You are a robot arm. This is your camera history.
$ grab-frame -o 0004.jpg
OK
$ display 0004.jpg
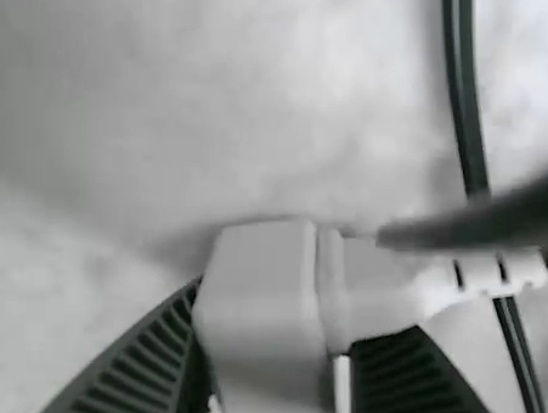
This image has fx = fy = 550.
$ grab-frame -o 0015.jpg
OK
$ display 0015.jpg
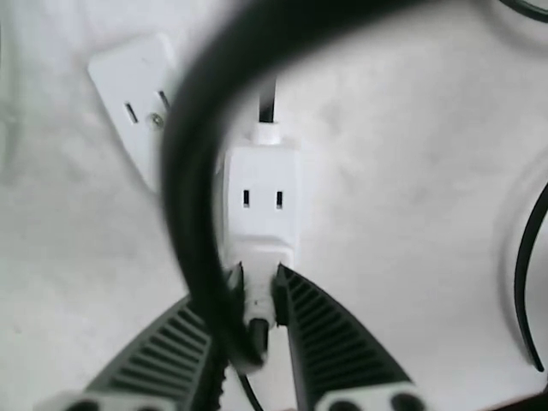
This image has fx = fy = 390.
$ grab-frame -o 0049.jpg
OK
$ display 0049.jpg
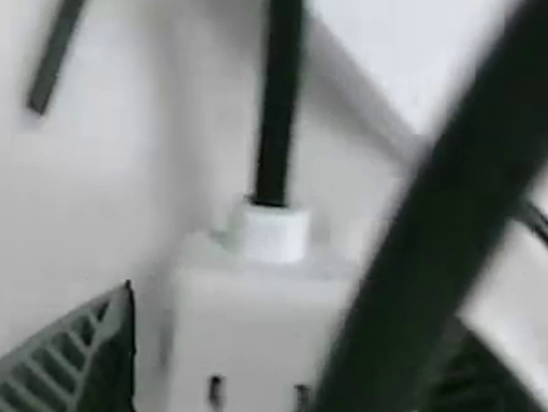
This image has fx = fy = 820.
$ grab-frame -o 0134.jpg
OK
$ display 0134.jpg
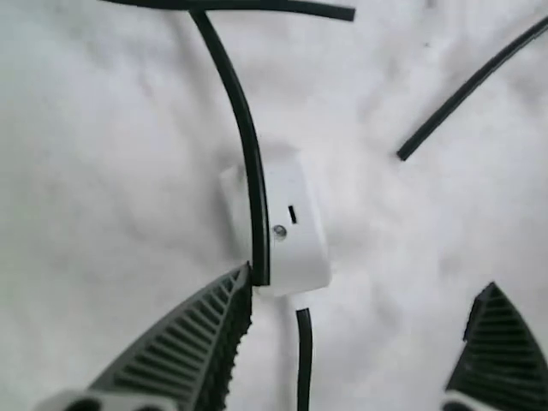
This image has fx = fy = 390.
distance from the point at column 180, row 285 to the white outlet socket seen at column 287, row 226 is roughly 53 millimeters
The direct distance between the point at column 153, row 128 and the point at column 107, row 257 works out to 57 millimeters.
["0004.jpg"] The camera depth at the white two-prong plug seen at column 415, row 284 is 102 millimeters.
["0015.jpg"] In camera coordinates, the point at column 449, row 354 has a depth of 191 millimeters.
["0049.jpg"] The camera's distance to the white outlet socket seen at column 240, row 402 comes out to 113 millimeters.
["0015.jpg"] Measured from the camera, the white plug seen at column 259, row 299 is 124 millimeters away.
